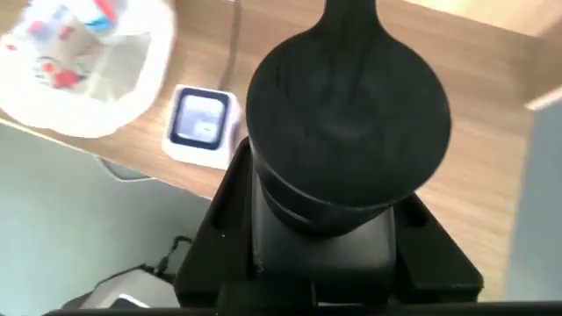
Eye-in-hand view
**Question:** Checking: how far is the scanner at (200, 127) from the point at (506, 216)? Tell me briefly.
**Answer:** Straight line: 51.1 cm.

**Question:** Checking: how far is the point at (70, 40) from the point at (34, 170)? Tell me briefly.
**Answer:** Straight line: 103.7 cm.

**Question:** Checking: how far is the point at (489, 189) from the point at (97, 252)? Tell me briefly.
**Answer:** Straight line: 132.3 cm.

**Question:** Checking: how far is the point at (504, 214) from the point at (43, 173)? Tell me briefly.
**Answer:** Straight line: 159.4 cm.

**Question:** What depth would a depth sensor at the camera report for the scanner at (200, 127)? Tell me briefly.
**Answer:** 44.0 cm from the camera.

